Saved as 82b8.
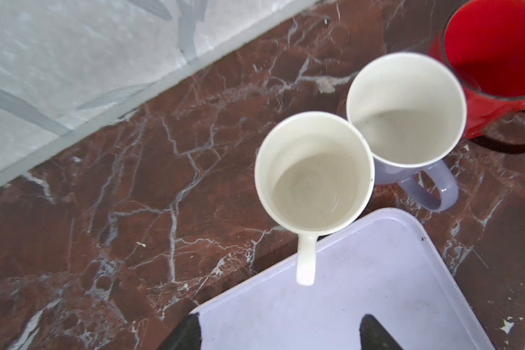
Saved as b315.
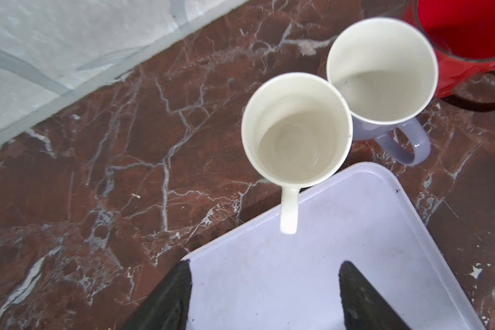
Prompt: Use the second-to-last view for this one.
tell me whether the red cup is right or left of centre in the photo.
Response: right

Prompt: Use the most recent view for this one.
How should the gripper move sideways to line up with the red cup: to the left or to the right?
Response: right

